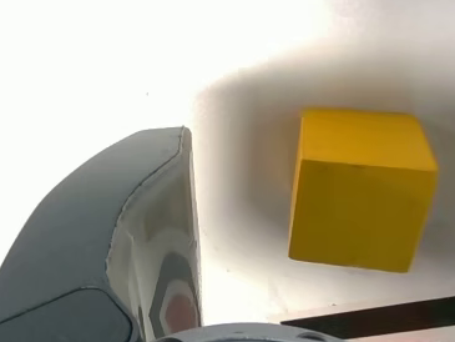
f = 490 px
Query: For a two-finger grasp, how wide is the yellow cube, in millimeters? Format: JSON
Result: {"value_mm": 40}
